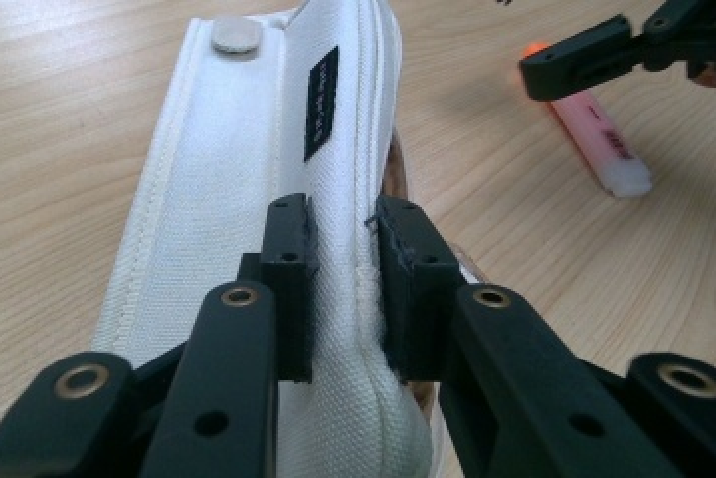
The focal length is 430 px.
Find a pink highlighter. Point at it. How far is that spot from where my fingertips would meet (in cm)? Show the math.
Where the fingertips would meet: pixel (352, 247), depth ≈ 11.2 cm
Pink highlighter: pixel (601, 144), depth ≈ 24.6 cm
Forward = object depth - fingertip depth = 24.6 - 11.2 = 13.4 cm
Right of the fingertips ≈ 15.5 cm
Down from the fingertips ≈ -5.6 cm
Straight-line distance = sqrt(forward^2 + right^2 + down^2) = sqrt(13.4^2 + 15.5^2 + (-5.6)^2) = 21.2 cm
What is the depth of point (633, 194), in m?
0.24
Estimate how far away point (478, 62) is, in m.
0.29
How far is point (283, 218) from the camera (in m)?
0.10
